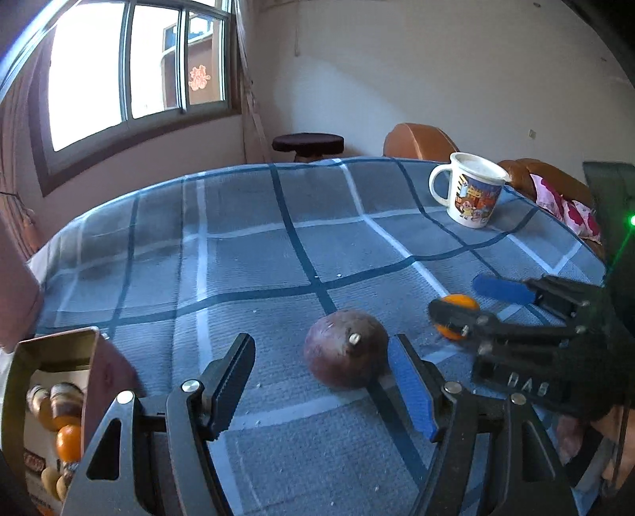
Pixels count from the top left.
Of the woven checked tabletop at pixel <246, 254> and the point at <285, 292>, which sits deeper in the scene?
The woven checked tabletop at pixel <246, 254>.
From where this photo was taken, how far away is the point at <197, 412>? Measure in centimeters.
6.4 cm.
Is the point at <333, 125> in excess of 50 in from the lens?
Yes.
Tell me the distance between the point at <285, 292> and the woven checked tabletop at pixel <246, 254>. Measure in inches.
2.6 in.
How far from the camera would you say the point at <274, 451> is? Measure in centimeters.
10.9 cm.
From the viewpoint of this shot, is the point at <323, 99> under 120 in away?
Yes.
